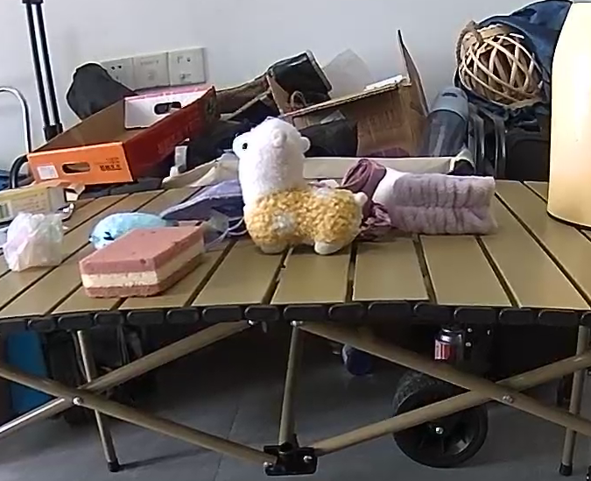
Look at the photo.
(1) In this picture, how far from the camera is the plush alpaca located at x=291, y=193? Report lengths in centimeters. Digits only.
Solution: 58.4
(2) In the actual world, point x=169, y=131 is how far from the crumpled white plastic bag located at x=33, y=241? Report lengths in centimeters. Digits only.
Solution: 58.3
(3) Let me know the depth of point x=169, y=131. Report lengths in centimeters. Digits only.
Solution: 117.3
(4) Find the depth of the slatted folding table located at x=532, y=282. Report lengths in centimeters. Digits only.
Solution: 49.5
(5) How far from the camera would you say the crumpled white plastic bag located at x=33, y=241 is? Report lengths in centimeters. Digits only.
Solution: 62.5
(6) Can you tell if point x=575, y=468 is closer to the camera than point x=358, y=40?
Solution: yes
